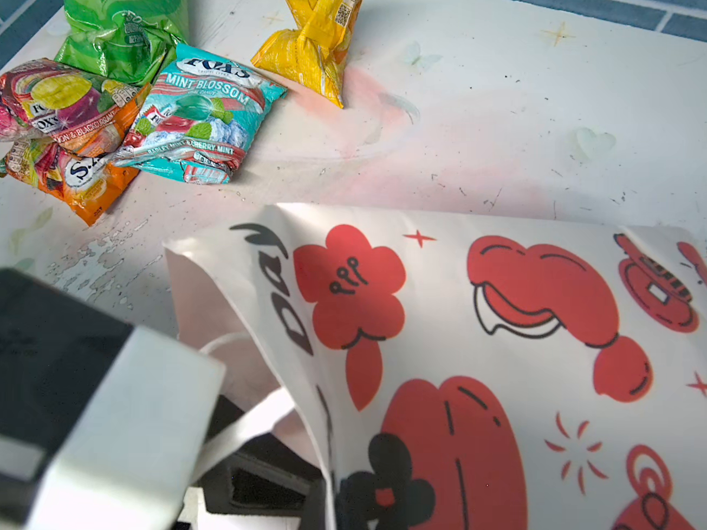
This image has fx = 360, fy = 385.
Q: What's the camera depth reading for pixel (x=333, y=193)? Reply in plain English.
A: Roughly 36.1 cm.
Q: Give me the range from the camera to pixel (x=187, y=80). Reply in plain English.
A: 37.4 cm, roughly.
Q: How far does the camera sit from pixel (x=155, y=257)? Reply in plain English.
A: Depth: 34.6 cm.
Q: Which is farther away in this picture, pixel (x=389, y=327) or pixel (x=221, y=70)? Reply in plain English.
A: Pixel (x=221, y=70) is the farther one.
